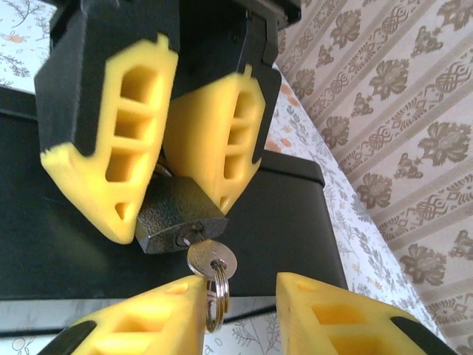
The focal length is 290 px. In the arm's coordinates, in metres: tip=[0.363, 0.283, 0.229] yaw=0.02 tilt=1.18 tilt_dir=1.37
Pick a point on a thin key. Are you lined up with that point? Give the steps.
Thin key: pixel (209, 251)
Where the gripper would land if lowered vertically: (202, 314)
Offset right in the picture ≈ -0.011 m, ignoring height (the point only appears right of the landing spot because of the viewpoint)
Offset up in the picture ≈ 0.011 m
Picture right, in the arm's axes = (cos(yaw), sin(yaw)) = (cos(0.02), sin(0.02)) = (1.000, 0.020)
Picture up, in the arm's axes = (-sin(yaw), cos(yaw)) = (-0.020, 1.000)
Move = offset right × picture right + offset up × picture up = -0.011 × (1.000, 0.020) + 0.011 × (-0.020, 1.000) = (-0.011, 0.011) m
New position = tip + move = (0.363, 0.283) + (-0.011, 0.011) = (0.352, 0.294) m
Length of the move = √((-0.011)² + 0.011²) = 0.016 m
Lined up (within 0.02 m)? 0.016 < 0.02, so yes
